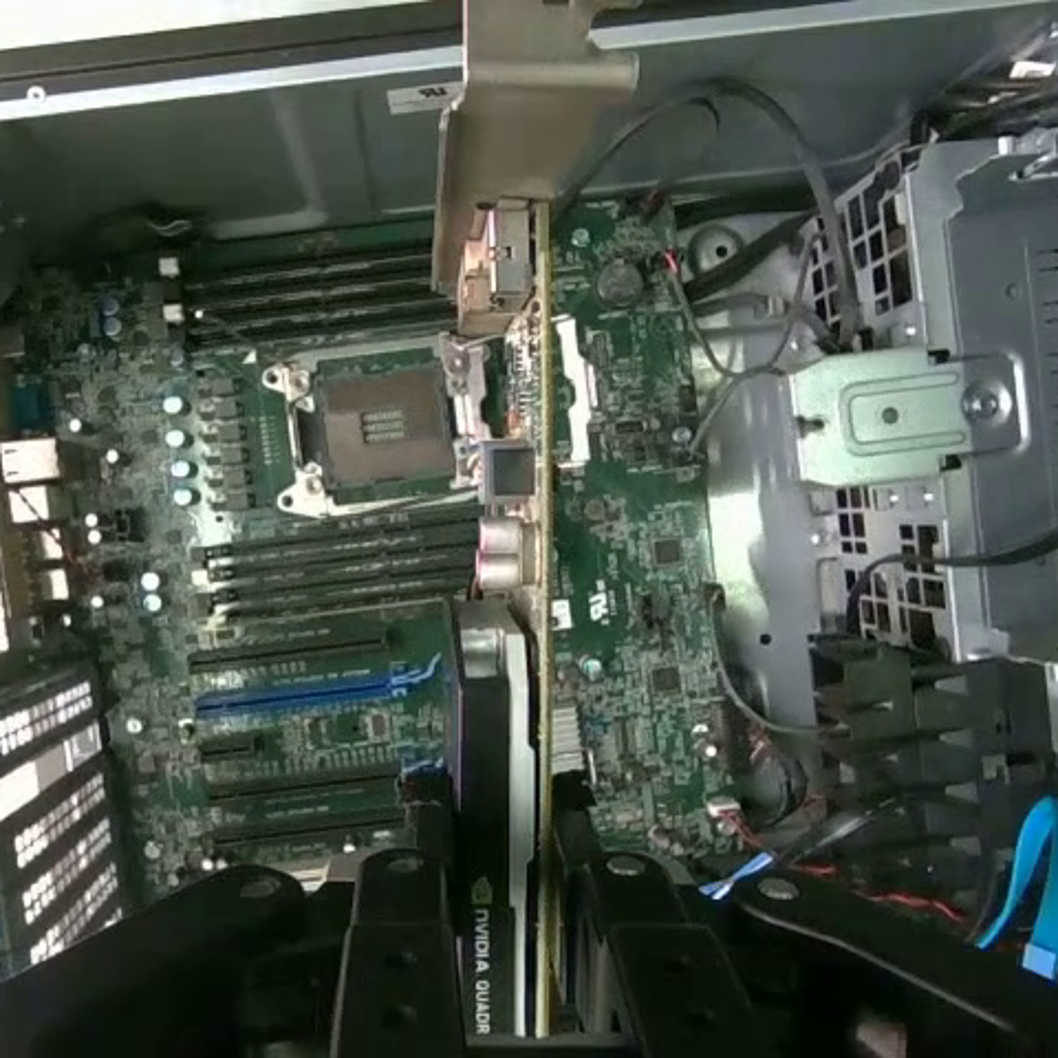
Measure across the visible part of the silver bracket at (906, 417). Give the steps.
Real size ≈ 4.8 cm
Endpoints: (900, 348), (912, 478)
Size in pixels = √((912 − 900)² + (478 − 348)²) = 131 px
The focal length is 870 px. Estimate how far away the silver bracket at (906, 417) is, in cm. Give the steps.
Depth = focal length × real size ÷ size in pixels = 870 × 4.8 ÷ 131 = 31.9 cm
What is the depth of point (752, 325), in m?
0.412
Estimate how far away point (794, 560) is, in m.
0.415
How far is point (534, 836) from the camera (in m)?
0.136
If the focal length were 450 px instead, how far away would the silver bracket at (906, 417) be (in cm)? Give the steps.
Depth = focal length × real size ÷ size in pixels = 450 × 4.8 ÷ 131 = 16.5 cm
